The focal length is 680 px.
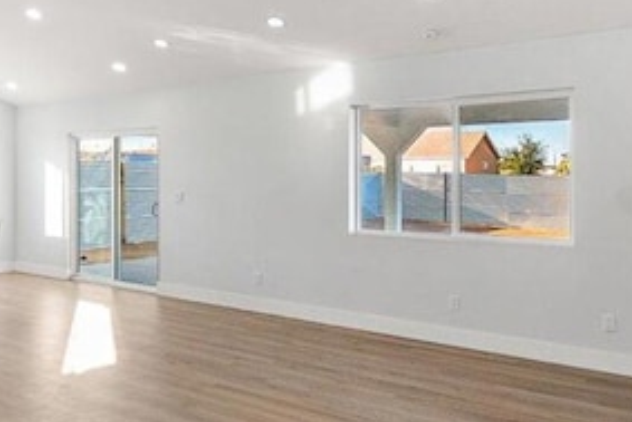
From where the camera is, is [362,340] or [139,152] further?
[139,152]

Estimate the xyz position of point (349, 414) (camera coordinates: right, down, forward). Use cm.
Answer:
(16, 121, 430)

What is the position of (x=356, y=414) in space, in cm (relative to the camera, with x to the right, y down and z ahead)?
(20, 121, 431)

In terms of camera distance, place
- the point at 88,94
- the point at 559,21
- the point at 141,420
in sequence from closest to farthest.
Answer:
the point at 141,420, the point at 559,21, the point at 88,94

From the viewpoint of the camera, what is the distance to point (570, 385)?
16.8ft

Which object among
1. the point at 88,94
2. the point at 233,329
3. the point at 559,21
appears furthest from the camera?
the point at 88,94

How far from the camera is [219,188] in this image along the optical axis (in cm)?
741

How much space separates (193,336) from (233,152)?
85.0 inches

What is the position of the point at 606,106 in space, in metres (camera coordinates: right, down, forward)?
(2.05, -0.79, 5.44)

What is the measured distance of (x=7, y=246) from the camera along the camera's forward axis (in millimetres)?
9305

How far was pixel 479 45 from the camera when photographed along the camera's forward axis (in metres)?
5.86

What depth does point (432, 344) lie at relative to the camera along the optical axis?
20.0 feet

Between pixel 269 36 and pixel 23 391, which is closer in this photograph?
pixel 23 391

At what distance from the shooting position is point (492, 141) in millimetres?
6066

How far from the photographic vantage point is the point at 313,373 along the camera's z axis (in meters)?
5.08

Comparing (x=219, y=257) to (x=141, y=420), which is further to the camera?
(x=219, y=257)

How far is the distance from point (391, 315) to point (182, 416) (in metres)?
2.79

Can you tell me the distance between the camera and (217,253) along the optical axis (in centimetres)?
748

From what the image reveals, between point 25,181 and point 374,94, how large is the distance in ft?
18.3

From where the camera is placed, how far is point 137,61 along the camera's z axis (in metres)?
7.02

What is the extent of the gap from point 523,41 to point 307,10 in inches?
67.6

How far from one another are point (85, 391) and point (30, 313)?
8.59 ft

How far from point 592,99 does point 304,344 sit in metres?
2.92
